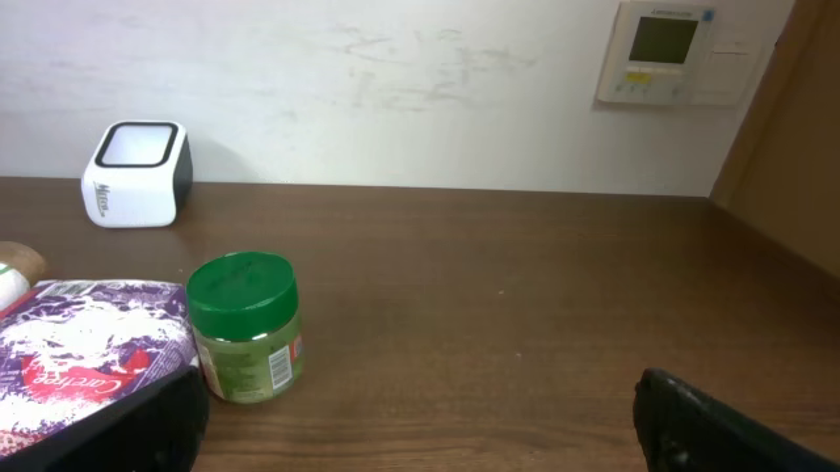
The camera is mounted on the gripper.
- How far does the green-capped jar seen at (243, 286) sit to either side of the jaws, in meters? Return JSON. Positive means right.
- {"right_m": -0.109}
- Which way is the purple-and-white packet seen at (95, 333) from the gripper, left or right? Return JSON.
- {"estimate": "left"}
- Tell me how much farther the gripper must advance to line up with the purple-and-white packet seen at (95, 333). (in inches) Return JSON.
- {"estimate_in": 5.1}
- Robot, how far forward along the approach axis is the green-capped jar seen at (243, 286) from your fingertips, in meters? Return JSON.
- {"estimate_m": 0.155}
